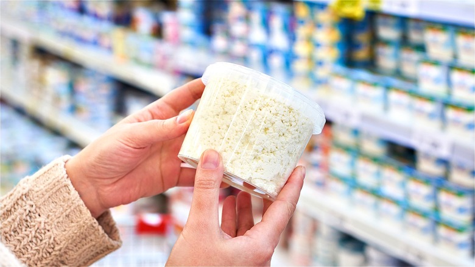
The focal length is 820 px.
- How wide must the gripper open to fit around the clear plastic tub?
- Around 11.1 centimeters
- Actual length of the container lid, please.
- Around 11.2 centimeters
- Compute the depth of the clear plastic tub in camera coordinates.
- Around 71.8 centimeters
